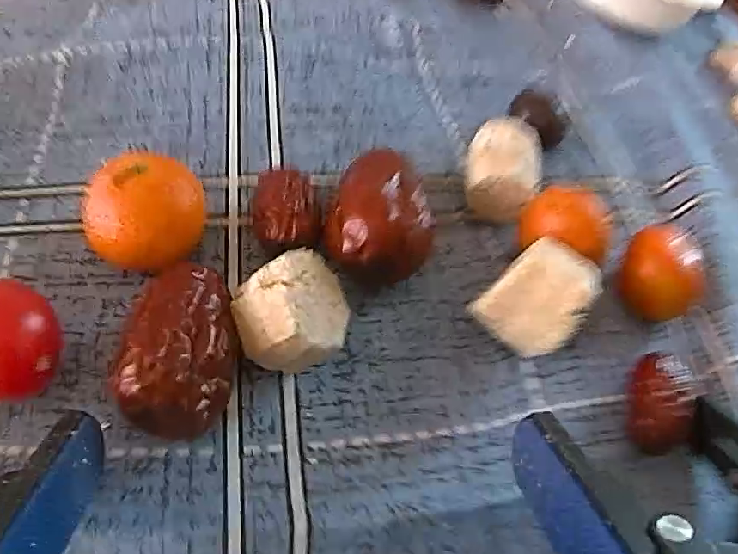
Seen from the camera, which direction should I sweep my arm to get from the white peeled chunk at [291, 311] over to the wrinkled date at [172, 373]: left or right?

left

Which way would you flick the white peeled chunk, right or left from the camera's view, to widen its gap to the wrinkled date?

right

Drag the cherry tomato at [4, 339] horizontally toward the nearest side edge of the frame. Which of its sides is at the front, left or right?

left

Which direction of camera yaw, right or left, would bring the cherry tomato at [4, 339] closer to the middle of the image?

left

